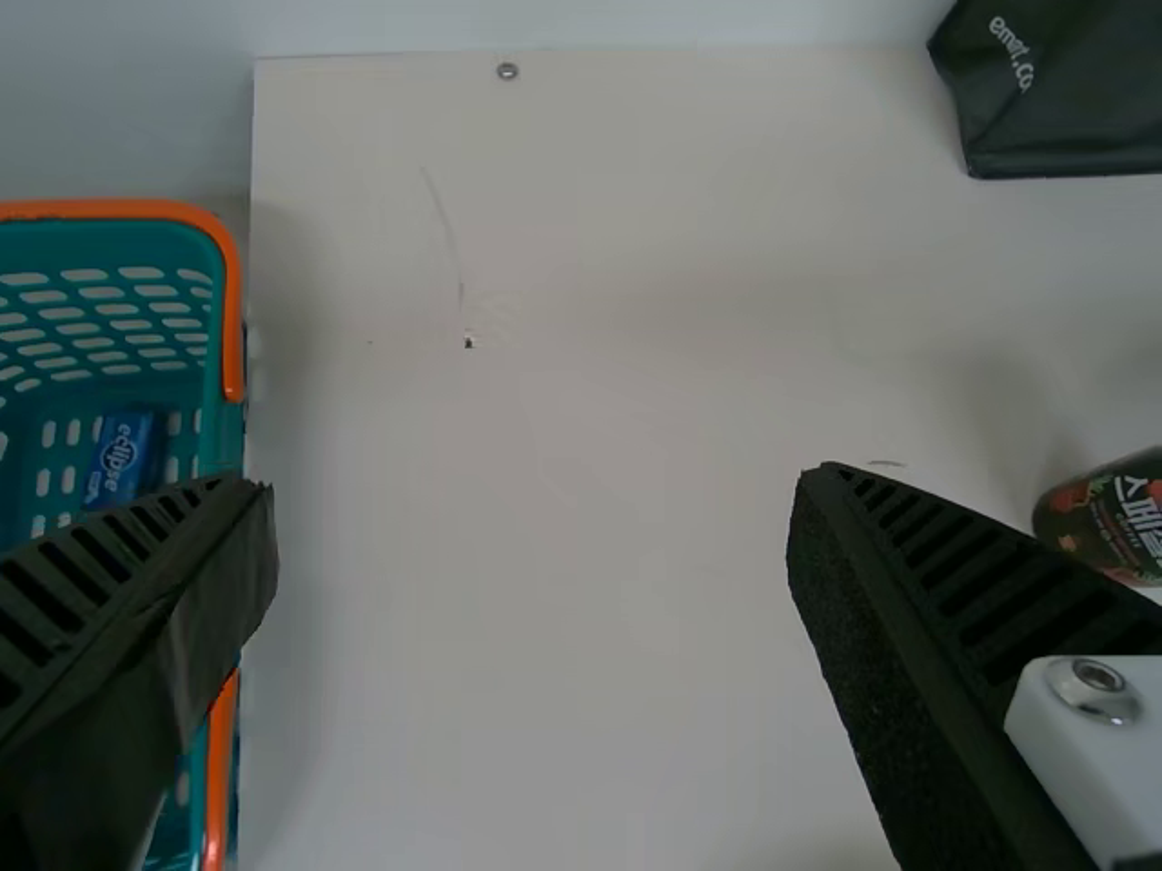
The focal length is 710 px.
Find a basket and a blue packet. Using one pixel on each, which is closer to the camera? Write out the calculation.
Basket: at (118, 289), depth ≈ 43.5 cm
Blue packet: at (122, 458), depth ≈ 50.0 cm
Depths: 43.5 < 50.0
Answer: basket
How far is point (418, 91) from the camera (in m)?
0.475
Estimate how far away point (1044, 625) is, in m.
0.075
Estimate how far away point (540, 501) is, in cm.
39.8
